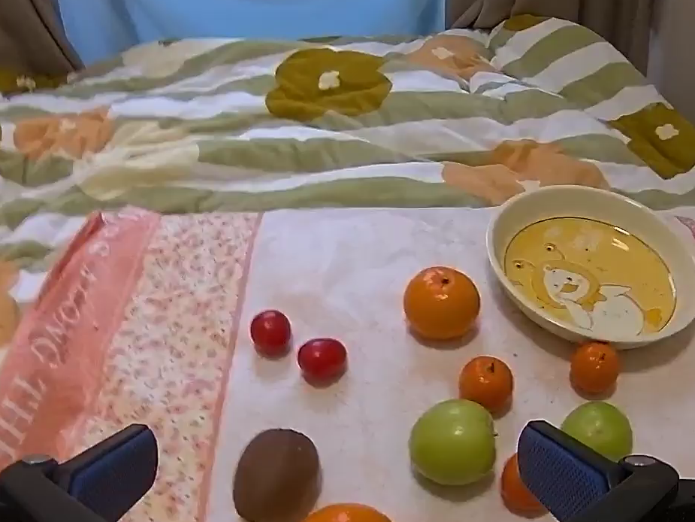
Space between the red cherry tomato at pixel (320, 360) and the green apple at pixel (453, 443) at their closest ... 3.3 in
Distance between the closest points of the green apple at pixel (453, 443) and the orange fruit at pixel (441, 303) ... 3.3 in
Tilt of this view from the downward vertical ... 48 deg
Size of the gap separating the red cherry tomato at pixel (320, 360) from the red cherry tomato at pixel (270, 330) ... 0.8 in
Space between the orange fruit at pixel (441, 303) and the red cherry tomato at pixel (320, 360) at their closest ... 2.1 in
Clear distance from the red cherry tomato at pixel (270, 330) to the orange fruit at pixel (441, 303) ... 3.4 in
